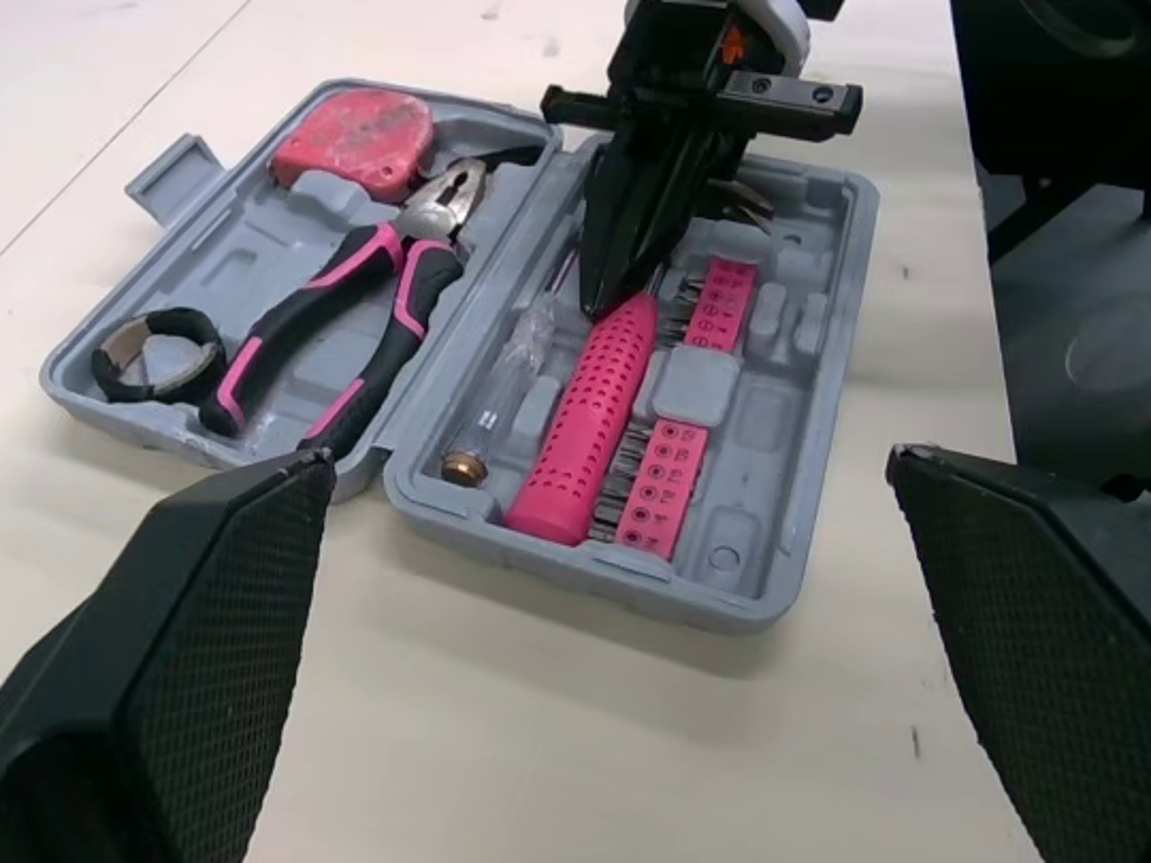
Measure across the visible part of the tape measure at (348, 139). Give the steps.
Physical span ≈ 6.0 cm
Opposite edges: (293, 130), (429, 153)
Span in pixels = √((429 − 293)² + (153 − 130)²) = 138 px
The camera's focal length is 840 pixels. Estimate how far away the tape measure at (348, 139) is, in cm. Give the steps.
Depth = focal length × physical span ÷ span in pixels = 840 × 6.0 ÷ 138 = 36.5 cm
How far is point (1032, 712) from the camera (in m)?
0.07
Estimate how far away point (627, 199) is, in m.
0.28
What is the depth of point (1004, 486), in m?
0.08
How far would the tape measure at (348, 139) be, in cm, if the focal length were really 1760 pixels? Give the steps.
Depth = focal length × physical span ÷ span in pixels = 1760 × 6.0 ÷ 138 = 76.5 cm
